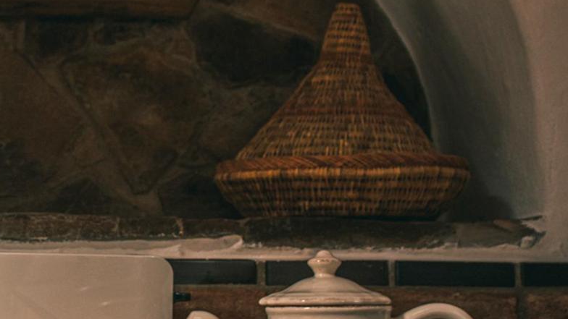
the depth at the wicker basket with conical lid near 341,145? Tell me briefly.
Approximately 1.78 metres.

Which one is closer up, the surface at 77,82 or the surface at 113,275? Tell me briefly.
The surface at 113,275 is nearer the lens.

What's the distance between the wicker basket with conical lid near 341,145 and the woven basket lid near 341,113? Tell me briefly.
approx 0.04 metres

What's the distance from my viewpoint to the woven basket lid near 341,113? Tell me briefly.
It's roughly 1.80 metres from the lens.

